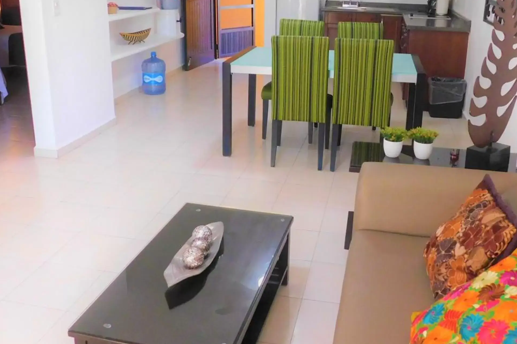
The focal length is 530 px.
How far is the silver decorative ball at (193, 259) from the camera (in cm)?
191.4
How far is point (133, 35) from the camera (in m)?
5.445
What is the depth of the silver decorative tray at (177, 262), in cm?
190.4
